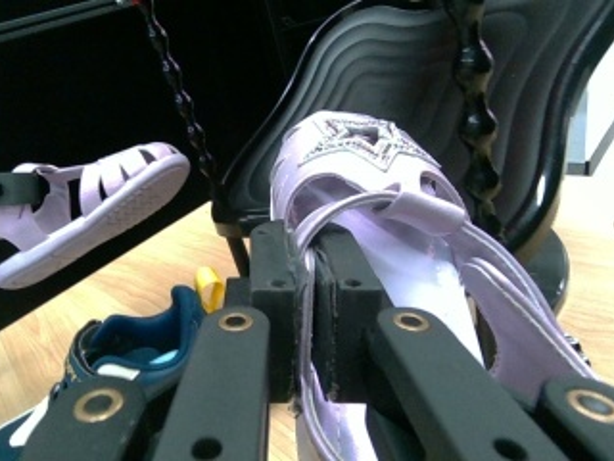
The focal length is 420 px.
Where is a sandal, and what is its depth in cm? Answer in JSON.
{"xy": [135, 179], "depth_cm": 29.7}
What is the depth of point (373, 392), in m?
0.075
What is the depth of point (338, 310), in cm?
7.7
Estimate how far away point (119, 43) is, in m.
1.175
